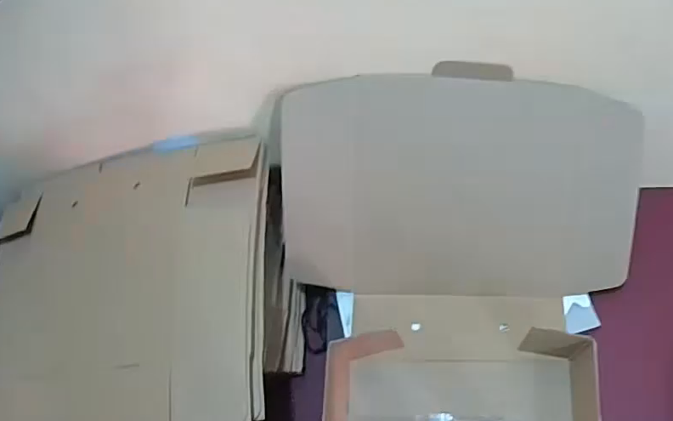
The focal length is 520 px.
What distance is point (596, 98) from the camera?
2.089 ft

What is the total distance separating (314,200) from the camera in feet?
2.438

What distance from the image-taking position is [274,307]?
2.365ft

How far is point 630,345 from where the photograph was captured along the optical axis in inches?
25.53

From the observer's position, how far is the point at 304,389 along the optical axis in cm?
71.2

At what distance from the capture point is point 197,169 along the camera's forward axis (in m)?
0.694

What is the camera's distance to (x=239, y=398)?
1.766 feet

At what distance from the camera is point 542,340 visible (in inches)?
23.52

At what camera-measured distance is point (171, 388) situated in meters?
0.556
